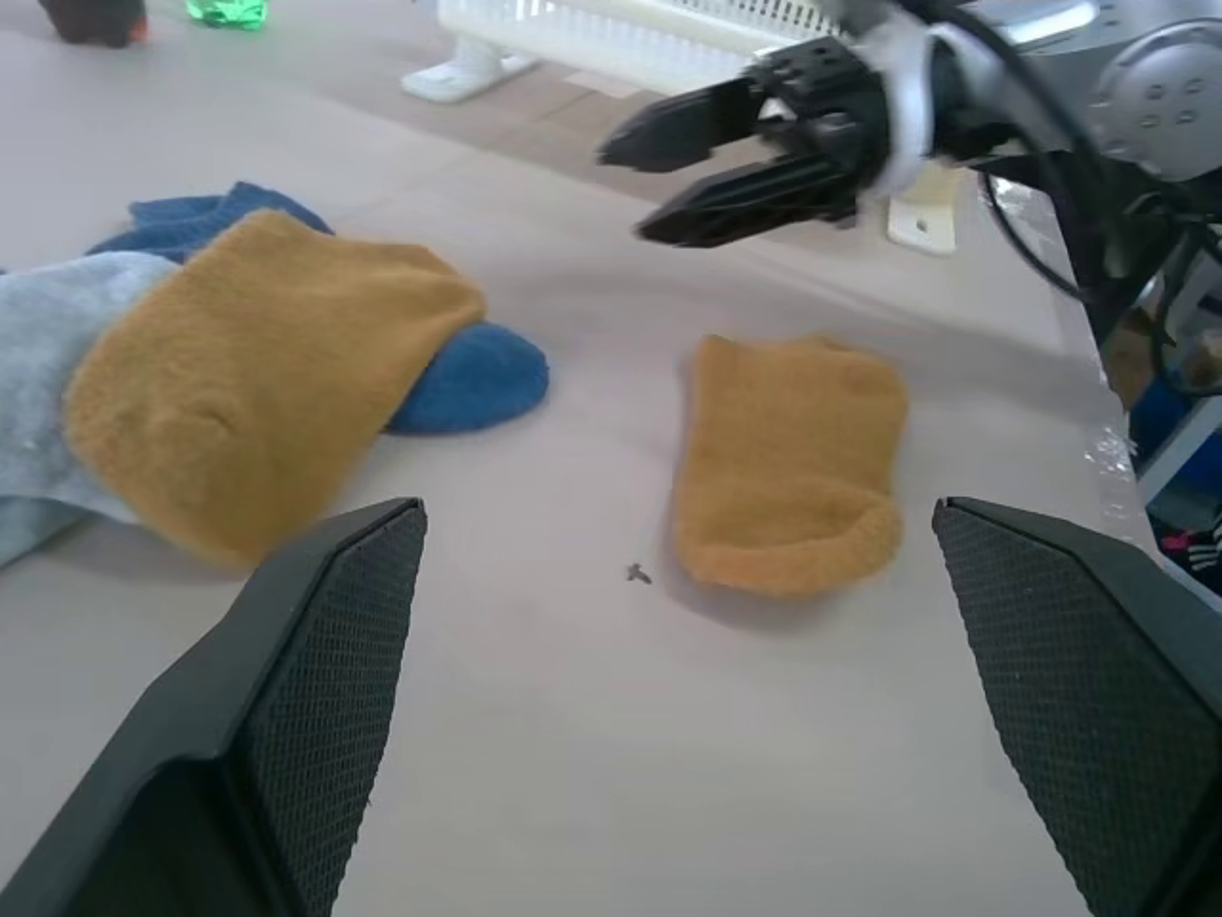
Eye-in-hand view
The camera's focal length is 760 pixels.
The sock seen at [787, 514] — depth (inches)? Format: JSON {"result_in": 9.6}
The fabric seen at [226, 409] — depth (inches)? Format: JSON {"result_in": 8.0}
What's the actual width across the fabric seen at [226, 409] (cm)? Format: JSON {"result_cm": 7.6}
